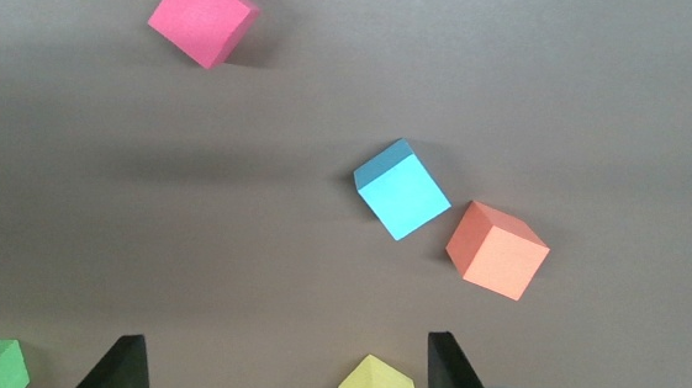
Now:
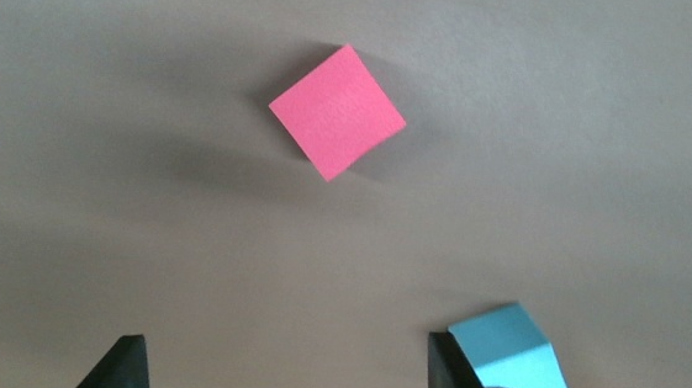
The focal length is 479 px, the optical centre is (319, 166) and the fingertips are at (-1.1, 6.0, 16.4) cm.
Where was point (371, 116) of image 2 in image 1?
[223, 10]
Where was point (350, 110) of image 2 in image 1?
[206, 10]
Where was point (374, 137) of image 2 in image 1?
[230, 26]
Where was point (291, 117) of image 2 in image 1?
[166, 27]
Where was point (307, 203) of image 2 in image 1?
[206, 95]
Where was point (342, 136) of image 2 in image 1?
[206, 31]
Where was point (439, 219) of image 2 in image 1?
[316, 85]
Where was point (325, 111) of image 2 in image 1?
[188, 16]
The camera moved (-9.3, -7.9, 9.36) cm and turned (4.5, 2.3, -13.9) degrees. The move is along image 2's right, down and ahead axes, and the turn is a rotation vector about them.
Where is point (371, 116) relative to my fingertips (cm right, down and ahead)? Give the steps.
In image 1: (223, 10)
Lens distortion: small
Corrected for the turn = (223, 10) rotated by (-4.5, -2.3, 13.9) degrees = (241, 29)
Parallax in x = 241 - 371 = -130 px
Pixels from centre = 241 - 319 = -78 px
Depth = (focal length × move right - pixels from centre × move ahead) / parallax = (479 × (-9.3) - (-78) × 9.36) / (-130) = (-4454.7 - (-730.08)) / (-130) = -3724.62 / (-130) = 28.7 cm
Right of the camera = (x - centre x) × depth / focal length = (371 - 319) × 28.7 / 479 = 3.1 cm
Down from the camera = (y - centre y) × depth / focal length = (116 - 166) × 28.7 / 479 = -3.0 cm
Offset = (right, down, depth) - fingertips = (3.1, -3.0, 28.7) - (-1.1, 6.0, 16.4) = (4.2, -9.0, 12.3) cm
If I closed now, would that point be between the fingertips? no
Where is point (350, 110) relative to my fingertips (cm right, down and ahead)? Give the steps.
In image 1: (206, 10)
Lens distortion: small
Corrected for the turn = (206, 10) rotated by (-4.5, -2.3, 13.9) degrees = (225, 25)
Parallax in x = 225 - 350 = -125 px
Pixels from centre = 225 - 319 = -94 px
Depth = (focal length × move right - pixels from centre × move ahead) / parallax = (479 × (-9.3) - (-94) × 9.36) / (-125) = (-4454.7 - (-879.84)) / (-125) = -3574.86 / (-125) = 28.6 cm
Right of the camera = (x - centre x) × depth / focal length = (350 - 319) × 28.6 / 479 = 1.9 cm
Down from the camera = (y - centre y) × depth / focal length = (110 - 166) × 28.6 / 479 = -3.3 cm
Offset = (right, down, depth) - fingertips = (1.9, -3.3, 28.6) - (-1.1, 6.0, 16.4) = (3.0, -9.3, 12.2) cm
If I closed now, would that point be between the fingertips? no
